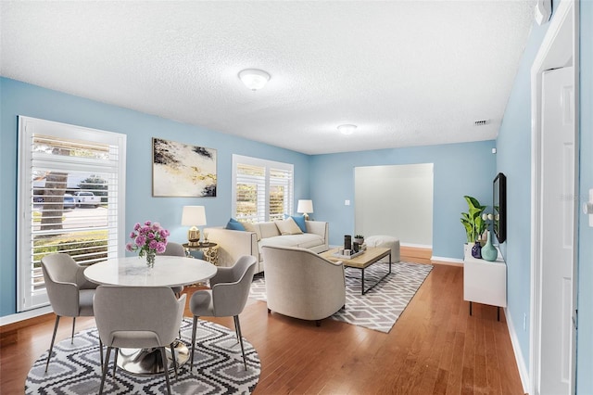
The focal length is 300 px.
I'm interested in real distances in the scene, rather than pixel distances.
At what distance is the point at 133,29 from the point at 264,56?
0.96m

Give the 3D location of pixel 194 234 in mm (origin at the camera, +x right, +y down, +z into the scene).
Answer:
(-1570, 561, 4625)

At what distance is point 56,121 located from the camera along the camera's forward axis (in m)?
3.42

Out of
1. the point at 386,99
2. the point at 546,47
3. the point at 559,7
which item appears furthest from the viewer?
the point at 386,99

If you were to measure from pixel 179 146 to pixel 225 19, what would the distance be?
3.14 meters

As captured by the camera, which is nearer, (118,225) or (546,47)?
(546,47)

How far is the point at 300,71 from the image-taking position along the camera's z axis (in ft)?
9.26

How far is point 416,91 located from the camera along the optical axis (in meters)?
3.30

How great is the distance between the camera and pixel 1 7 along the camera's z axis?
1.93 metres

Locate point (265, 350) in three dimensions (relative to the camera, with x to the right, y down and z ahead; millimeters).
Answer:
(-273, 1339, 2650)

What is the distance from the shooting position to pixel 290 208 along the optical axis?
7.53 metres

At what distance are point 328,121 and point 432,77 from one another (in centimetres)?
187

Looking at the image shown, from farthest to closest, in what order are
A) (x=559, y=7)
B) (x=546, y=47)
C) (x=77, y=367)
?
(x=77, y=367) > (x=546, y=47) > (x=559, y=7)

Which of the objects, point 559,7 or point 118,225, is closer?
point 559,7

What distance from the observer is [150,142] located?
4395 millimetres

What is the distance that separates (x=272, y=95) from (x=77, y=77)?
6.50 feet

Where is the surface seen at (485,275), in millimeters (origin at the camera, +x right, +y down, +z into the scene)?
(2122, 881, 3395)

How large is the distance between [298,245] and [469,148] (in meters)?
4.01

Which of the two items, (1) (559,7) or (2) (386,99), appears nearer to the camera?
(1) (559,7)

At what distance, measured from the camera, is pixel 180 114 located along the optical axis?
436 cm

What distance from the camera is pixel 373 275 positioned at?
510 cm

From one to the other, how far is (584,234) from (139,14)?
8.55 feet

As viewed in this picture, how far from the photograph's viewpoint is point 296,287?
3111 millimetres
